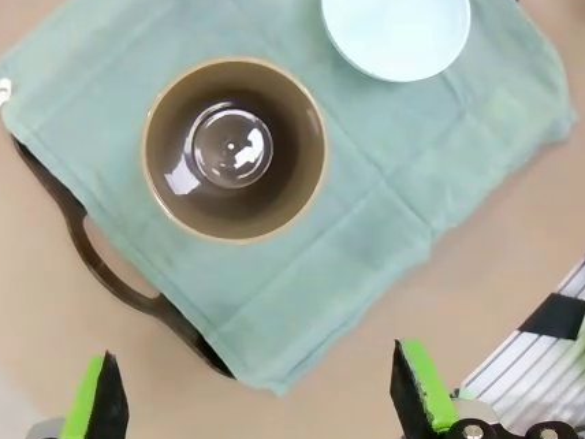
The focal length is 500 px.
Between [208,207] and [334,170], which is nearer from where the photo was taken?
[208,207]

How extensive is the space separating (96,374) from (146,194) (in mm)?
265

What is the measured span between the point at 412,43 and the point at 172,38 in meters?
0.18

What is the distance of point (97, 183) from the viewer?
1.195ft

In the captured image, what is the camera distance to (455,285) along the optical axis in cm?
42.9

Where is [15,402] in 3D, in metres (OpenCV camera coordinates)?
(-0.772, 0.512, 1.171)

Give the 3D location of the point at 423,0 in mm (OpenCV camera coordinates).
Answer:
(96, -160, 331)

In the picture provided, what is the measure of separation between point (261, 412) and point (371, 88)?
0.29 m

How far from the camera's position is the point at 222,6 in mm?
358

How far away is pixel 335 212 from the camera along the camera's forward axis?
0.40 metres

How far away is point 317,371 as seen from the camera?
1.383ft

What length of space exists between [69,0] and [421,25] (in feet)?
0.91

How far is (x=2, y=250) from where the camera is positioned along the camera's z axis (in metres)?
0.36

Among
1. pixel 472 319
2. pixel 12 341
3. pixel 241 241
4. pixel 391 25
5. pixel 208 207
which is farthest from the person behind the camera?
pixel 472 319

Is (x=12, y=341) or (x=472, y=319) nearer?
(x=12, y=341)

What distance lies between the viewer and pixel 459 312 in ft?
1.42

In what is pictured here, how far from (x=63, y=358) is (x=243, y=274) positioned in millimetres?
176

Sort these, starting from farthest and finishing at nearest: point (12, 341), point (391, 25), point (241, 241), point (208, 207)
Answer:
1. point (12, 341)
2. point (391, 25)
3. point (208, 207)
4. point (241, 241)

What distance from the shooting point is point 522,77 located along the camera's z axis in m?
0.39

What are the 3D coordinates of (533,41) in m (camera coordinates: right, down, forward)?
(0.211, -0.155, 0.379)

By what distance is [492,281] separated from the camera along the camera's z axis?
0.43 metres

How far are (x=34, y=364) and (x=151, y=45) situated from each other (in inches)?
11.25

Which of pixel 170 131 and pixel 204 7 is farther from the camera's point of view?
pixel 204 7
